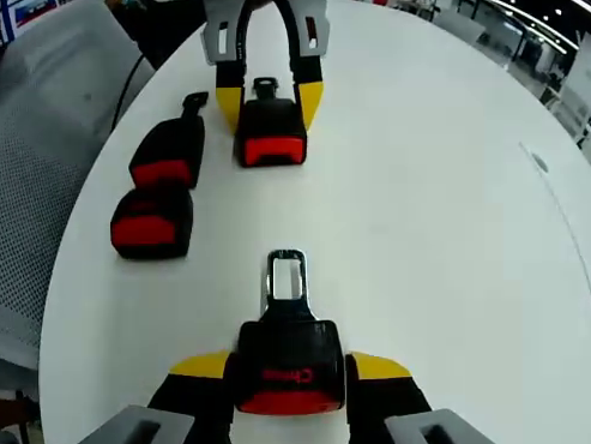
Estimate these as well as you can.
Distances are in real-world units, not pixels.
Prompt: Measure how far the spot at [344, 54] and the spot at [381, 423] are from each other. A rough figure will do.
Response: 19 inches

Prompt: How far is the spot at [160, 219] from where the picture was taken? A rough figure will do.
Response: Roughly 5 inches.

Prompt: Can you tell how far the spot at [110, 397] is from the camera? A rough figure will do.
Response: Maybe 4 inches.

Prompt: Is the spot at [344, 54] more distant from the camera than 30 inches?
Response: No

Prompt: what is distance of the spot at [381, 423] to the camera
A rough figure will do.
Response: I'd estimate 2 inches.

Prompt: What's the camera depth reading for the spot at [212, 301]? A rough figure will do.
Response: Maybe 6 inches.

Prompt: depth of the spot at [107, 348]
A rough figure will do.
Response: Around 4 inches.

